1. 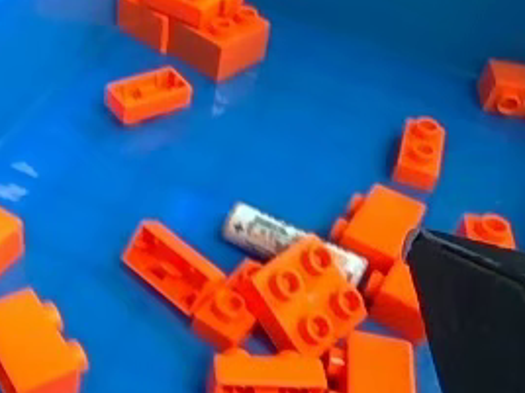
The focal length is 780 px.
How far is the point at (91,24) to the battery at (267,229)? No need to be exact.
Around 0.13 m.
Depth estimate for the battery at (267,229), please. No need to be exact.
Around 0.26 m.
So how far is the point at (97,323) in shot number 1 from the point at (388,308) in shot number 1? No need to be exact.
Around 0.09 m.
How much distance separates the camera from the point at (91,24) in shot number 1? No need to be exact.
Around 0.32 m.
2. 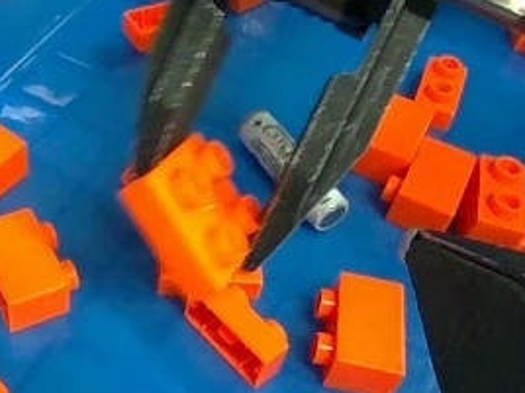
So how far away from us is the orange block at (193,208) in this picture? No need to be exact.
Around 0.19 m.
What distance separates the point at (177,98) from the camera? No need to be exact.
Around 0.19 m.
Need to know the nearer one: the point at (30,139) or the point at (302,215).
The point at (302,215).
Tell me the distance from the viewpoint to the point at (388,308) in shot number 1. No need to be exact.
Around 0.25 m.
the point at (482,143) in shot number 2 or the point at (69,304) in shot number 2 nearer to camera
The point at (69,304) in shot number 2.
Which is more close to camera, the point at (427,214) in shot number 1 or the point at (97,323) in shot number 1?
The point at (97,323) in shot number 1.
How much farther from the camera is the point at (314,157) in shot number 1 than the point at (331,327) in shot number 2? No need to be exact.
0.08 m.
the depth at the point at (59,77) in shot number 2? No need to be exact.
Around 0.28 m.
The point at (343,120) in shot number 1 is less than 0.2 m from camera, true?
Nope.
